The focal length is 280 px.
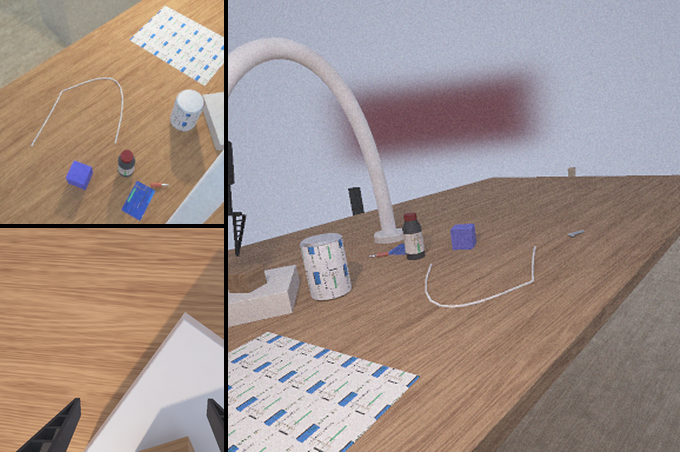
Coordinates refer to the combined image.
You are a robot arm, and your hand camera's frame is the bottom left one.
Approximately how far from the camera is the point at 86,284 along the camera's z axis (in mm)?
236

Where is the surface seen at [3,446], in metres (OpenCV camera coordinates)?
(-0.106, 0.106, 0.295)

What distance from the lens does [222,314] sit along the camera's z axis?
0.211 metres

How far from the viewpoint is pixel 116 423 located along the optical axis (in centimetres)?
21.0

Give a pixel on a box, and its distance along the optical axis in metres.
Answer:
(182, 411), 0.194 metres

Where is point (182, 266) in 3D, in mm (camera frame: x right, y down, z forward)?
(55, -57, 212)

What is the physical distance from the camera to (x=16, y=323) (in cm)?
26.1

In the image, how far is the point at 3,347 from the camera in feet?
0.885

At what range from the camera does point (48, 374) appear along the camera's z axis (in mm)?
264

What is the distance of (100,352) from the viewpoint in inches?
9.67

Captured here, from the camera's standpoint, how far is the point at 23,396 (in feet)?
0.904
